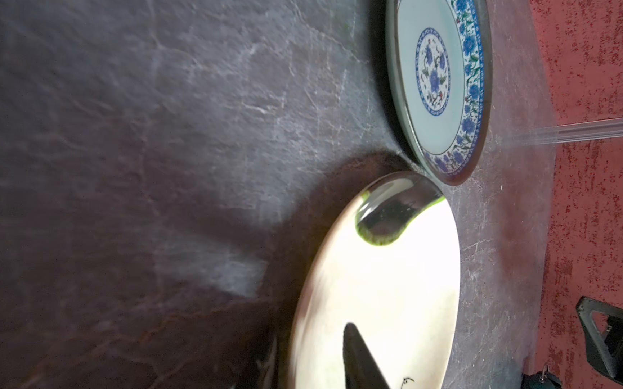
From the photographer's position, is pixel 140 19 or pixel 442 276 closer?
pixel 140 19

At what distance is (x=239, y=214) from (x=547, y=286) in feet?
2.826

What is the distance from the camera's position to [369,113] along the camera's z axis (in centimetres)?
13.2

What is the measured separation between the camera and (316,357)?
9.8cm

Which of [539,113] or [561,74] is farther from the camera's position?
[561,74]

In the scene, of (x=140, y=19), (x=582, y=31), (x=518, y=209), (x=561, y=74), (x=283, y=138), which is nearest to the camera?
(x=140, y=19)

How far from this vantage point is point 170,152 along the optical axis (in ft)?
0.238

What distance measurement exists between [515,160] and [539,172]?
0.216 metres

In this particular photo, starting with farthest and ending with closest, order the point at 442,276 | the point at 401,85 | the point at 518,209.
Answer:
1. the point at 518,209
2. the point at 442,276
3. the point at 401,85

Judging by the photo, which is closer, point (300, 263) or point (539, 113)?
point (300, 263)

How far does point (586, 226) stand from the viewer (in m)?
0.604

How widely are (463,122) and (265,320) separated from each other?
206 mm

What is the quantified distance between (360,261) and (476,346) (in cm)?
26.3

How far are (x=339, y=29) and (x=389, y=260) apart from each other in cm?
11.0

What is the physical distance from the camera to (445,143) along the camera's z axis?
7.32 inches

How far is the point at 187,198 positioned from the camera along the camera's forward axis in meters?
0.076

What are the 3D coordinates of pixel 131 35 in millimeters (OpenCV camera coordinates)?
(-48, -40, 66)

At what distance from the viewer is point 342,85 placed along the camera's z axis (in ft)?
0.388

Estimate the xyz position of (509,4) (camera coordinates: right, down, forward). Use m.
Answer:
(0.243, -0.218, 0.303)

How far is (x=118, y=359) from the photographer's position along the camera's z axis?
0.215 ft

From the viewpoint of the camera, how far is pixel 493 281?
1.000 feet

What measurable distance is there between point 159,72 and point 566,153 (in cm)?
95.7

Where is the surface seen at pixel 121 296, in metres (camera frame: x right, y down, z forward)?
(-0.052, 0.026, 0.066)
